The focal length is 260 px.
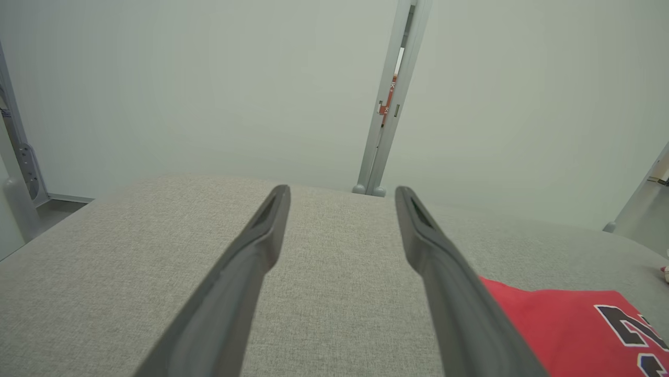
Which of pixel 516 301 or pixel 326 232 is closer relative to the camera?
pixel 516 301

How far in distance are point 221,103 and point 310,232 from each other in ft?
1.730

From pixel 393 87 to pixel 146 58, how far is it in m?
0.651

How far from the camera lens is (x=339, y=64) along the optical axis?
668 mm

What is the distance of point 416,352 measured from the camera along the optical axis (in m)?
0.218

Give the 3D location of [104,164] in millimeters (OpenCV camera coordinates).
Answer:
(-692, -40, 744)

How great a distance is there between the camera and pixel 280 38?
63.7 centimetres

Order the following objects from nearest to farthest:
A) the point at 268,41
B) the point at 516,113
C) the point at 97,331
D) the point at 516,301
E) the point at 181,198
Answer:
the point at 97,331 → the point at 516,301 → the point at 181,198 → the point at 268,41 → the point at 516,113

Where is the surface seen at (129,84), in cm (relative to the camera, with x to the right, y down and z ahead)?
(-54.6, -24.9, 66.0)

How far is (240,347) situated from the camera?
0.062m

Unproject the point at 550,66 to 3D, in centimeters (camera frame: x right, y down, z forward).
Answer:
(60.3, -31.3, 69.2)

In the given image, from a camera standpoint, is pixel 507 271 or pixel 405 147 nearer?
pixel 507 271

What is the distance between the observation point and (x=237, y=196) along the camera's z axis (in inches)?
15.78

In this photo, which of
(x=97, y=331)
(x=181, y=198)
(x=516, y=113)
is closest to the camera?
(x=97, y=331)

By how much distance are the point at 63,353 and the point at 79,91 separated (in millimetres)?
777

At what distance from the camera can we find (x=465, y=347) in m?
0.054

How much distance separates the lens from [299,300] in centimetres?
24.6

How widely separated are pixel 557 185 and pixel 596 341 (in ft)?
2.721

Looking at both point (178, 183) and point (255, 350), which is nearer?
point (255, 350)

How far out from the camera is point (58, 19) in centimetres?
58.3

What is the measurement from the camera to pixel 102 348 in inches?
7.19

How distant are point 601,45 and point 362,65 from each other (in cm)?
68.0

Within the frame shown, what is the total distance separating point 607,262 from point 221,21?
0.928m
